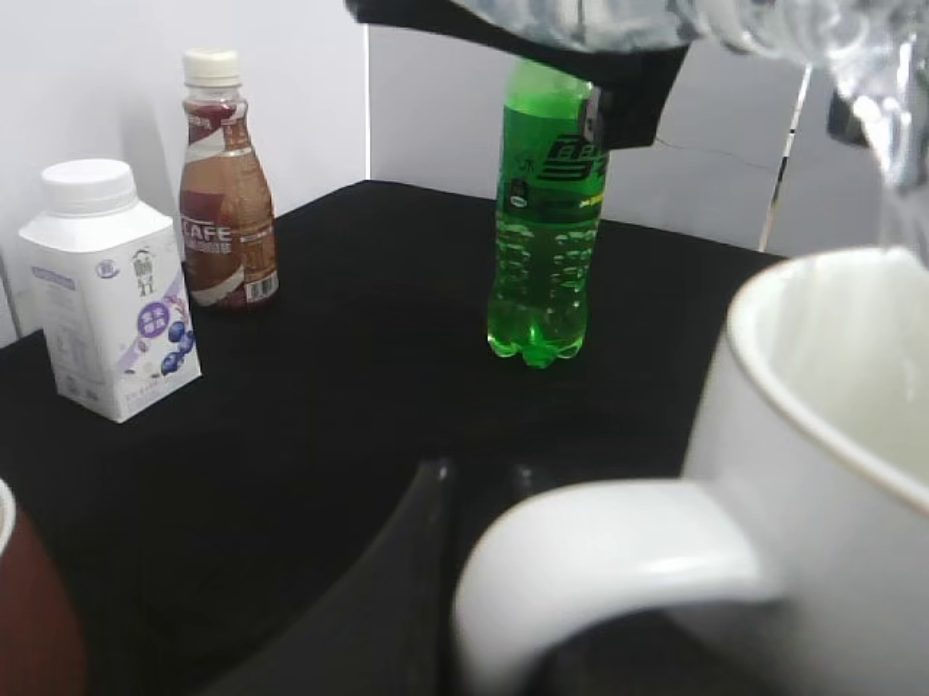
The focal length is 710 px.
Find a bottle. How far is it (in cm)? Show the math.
Location: (227, 210)
Endpoints: (210, 49), (236, 307)
Size in pixels = √((236 - 210)² + (307 - 49)²) = 259 px
Real size ≈ 15.9 cm
Depth = focal length · real size / size in pixels = 710 · 15.9 / 259 = 43.6 cm
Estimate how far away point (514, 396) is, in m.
0.408
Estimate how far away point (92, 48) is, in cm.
43.8
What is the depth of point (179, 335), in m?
0.389
